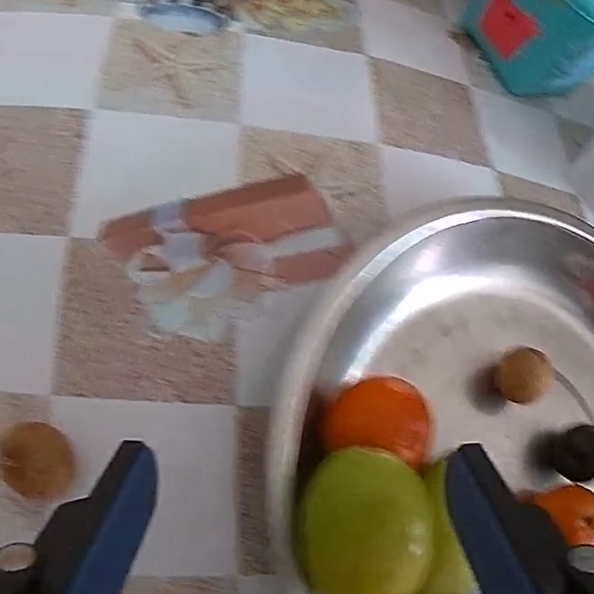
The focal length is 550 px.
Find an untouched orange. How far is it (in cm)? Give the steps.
Pixel: (377, 410)
Opposite edges: (328, 408), (431, 427)
Apparent span = sqrt((431 - 328)**2 + (427 - 408)**2) = 105 px
Physical span ~ 3.5 cm
Distance from the camera = focal length * physical span / apparent span = 550 * 3.5 / 105 = 18.3 cm
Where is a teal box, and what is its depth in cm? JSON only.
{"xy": [550, 14], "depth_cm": 24.3}
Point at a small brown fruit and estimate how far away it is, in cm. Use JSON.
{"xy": [525, 371], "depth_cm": 20.7}
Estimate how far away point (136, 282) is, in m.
0.198
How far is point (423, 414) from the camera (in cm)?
17.7
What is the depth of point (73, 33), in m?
0.226
